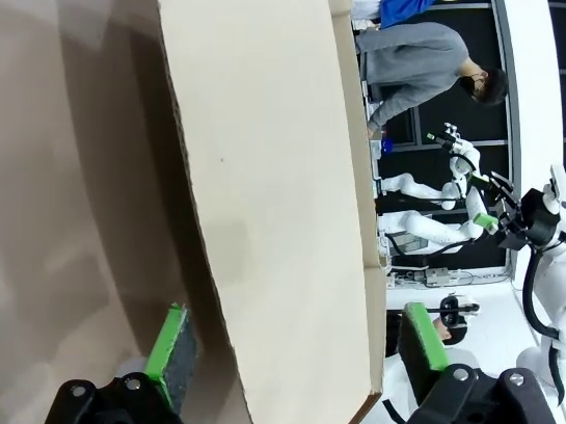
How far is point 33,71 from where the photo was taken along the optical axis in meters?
0.122

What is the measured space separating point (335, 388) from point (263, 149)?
0.543 feet

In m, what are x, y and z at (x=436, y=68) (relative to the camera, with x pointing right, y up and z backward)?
(0.943, 0.881, -2.062)

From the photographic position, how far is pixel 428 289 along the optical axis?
15.876 ft

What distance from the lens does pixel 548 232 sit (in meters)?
0.527

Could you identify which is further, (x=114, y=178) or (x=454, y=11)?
(x=454, y=11)

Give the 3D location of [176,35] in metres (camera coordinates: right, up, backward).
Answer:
(-0.038, 0.063, -0.122)

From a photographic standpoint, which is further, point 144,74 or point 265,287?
point 144,74

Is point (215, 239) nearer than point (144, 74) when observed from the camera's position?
Yes

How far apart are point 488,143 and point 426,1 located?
2.279 m

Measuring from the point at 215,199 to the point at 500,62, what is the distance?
15.452ft

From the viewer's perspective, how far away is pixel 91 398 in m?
0.085

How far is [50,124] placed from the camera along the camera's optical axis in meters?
0.132

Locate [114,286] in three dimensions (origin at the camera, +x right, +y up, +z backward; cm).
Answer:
(-8.1, -3.6, -16.6)

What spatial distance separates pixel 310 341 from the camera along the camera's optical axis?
200 mm

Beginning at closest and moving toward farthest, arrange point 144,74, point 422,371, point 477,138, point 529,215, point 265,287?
1. point 422,371
2. point 265,287
3. point 144,74
4. point 529,215
5. point 477,138

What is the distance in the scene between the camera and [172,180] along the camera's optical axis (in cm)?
22.0

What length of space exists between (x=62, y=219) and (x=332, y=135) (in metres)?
0.148

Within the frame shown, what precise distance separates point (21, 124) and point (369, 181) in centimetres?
42.9

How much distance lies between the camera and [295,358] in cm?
19.0

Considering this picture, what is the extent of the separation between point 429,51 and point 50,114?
2.337m

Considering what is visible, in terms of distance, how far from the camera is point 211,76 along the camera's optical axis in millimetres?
136

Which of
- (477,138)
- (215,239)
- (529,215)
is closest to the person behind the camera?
(215,239)
